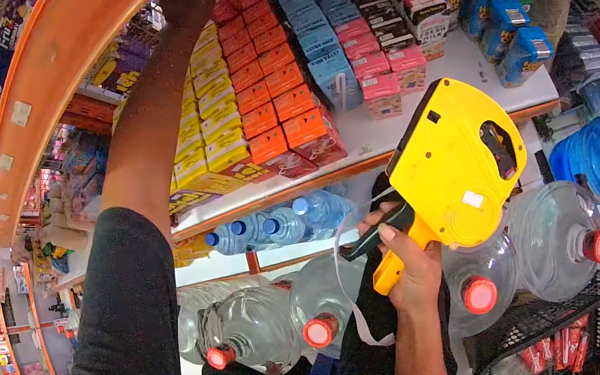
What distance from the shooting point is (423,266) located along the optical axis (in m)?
0.24

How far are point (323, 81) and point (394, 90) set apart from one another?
91mm

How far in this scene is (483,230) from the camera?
0.732ft

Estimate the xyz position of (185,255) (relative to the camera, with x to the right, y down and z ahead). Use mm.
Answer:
(-395, 228, 864)

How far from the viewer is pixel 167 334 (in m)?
0.18

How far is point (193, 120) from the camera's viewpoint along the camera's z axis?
396mm

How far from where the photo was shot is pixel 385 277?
0.874 ft

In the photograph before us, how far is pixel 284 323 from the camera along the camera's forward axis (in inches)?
26.20

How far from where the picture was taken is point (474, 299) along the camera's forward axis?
0.33m

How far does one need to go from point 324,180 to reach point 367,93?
175mm

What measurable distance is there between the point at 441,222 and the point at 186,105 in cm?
39.8

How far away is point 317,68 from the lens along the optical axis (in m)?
0.33

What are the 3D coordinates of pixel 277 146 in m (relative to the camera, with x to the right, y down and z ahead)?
(-0.028, -0.052, 0.340)

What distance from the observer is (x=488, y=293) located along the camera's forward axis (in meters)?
0.32

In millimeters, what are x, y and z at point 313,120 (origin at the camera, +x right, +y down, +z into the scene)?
(16, -81, 324)
